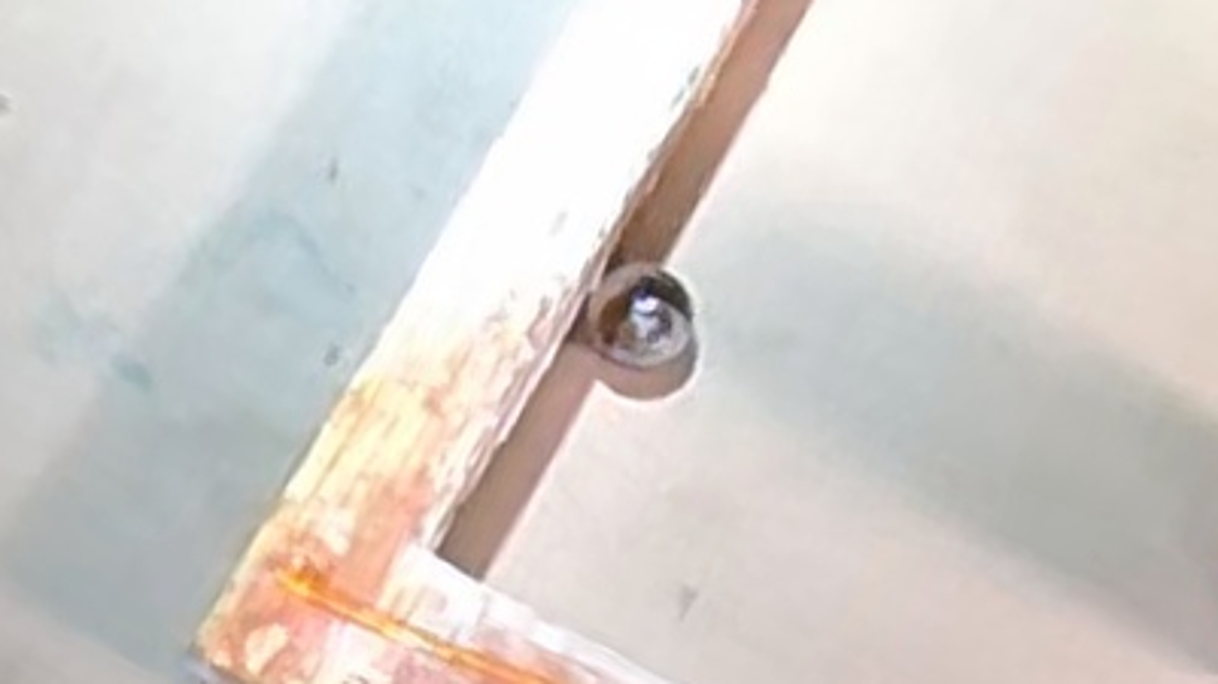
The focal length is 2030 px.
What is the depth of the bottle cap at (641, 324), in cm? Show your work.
Opposite edges: (585, 318), (697, 318)
True size ≈ 3.1 cm
Size in the image = 697 - 585 = 112 px
Distance from the camera = focal length * true size / size in the image = 2030 * 3.1 / 112 = 56.2 cm
